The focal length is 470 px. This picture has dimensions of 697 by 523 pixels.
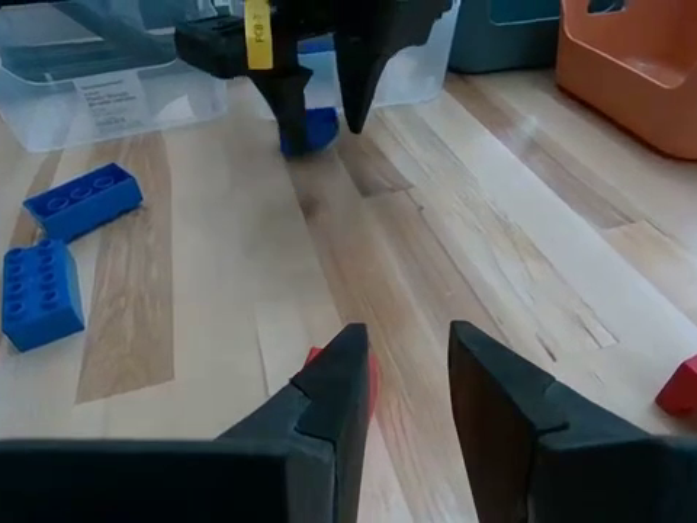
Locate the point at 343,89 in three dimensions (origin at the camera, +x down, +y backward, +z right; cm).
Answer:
(-13.0, -35.8, -0.3)

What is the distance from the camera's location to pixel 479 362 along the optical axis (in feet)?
0.27

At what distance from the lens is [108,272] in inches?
11.52

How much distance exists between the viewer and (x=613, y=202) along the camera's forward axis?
12.55 inches

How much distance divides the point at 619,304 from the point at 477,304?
0.08m

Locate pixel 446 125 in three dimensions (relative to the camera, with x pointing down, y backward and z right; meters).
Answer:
(-0.118, -0.411, 0.086)

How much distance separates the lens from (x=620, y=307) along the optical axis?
9.88 inches

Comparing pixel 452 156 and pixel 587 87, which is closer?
pixel 452 156

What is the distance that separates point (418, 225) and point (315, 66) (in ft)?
0.59

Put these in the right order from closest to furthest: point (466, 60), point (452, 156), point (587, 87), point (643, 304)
1. point (643, 304)
2. point (452, 156)
3. point (587, 87)
4. point (466, 60)

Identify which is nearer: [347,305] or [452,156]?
[347,305]

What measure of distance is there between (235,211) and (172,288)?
0.08 m

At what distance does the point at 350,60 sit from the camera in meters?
0.34

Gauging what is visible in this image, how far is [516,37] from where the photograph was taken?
461mm

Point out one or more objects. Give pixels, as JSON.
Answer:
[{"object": "blue block", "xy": [312, 128]}]

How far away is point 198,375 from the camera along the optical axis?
0.23 meters

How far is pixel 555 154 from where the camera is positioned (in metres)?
0.37

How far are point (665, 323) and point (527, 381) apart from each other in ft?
0.71
